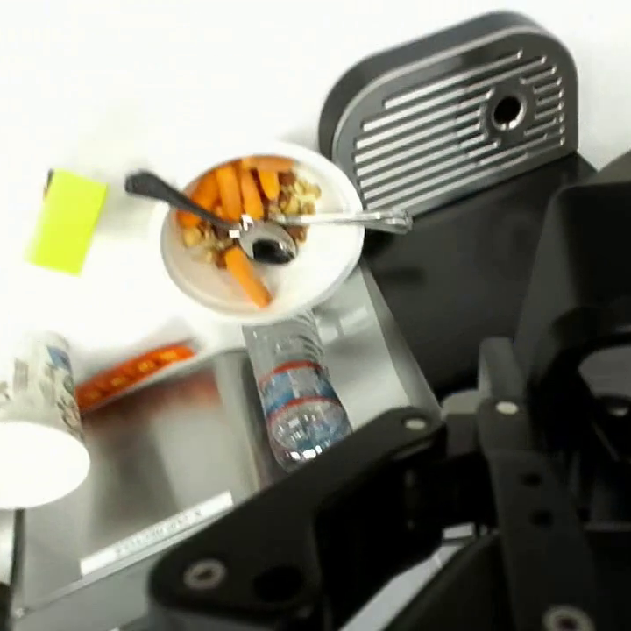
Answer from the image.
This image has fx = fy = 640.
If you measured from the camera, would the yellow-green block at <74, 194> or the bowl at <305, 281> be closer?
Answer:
The nearer one is the yellow-green block.
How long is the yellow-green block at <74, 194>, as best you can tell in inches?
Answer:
close to 2.4 inches
